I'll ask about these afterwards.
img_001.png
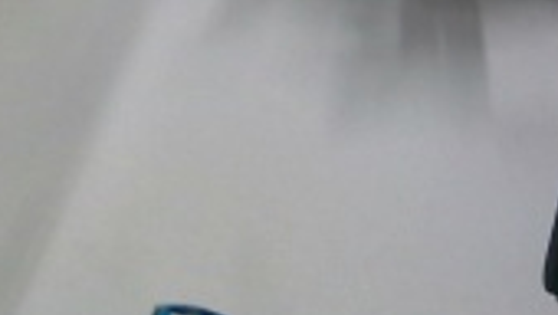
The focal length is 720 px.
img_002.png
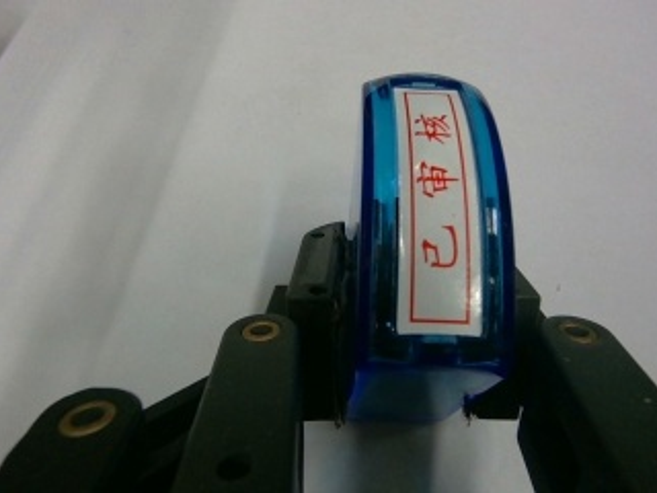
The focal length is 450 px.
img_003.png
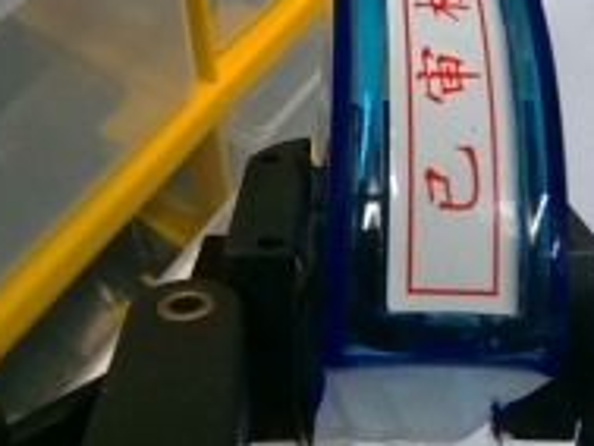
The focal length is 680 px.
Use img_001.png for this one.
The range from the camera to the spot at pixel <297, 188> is 11.2 inches.
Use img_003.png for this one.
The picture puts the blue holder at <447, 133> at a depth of 2.8 inches.
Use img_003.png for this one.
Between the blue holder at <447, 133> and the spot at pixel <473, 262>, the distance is 0.5 inches.
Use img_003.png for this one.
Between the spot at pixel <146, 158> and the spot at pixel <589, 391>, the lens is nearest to the spot at pixel <589, 391>.
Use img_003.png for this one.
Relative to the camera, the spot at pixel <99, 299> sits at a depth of 10.3 inches.
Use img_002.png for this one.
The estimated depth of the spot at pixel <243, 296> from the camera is 4.4 inches.
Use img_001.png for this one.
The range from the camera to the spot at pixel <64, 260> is 9.5 inches.
